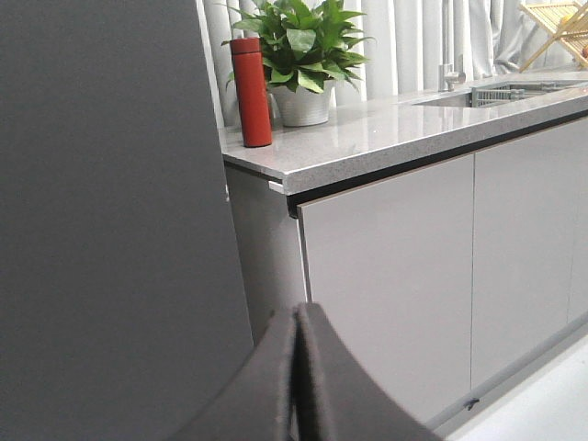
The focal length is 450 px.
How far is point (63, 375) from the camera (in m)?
0.567
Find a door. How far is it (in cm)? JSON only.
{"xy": [100, 230], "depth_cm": 56.3}
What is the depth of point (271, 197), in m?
0.877
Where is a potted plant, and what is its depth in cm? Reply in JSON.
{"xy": [299, 55], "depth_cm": 109.3}
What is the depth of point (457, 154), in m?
1.054
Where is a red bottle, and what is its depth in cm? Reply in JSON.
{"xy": [252, 93], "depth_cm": 99.2}
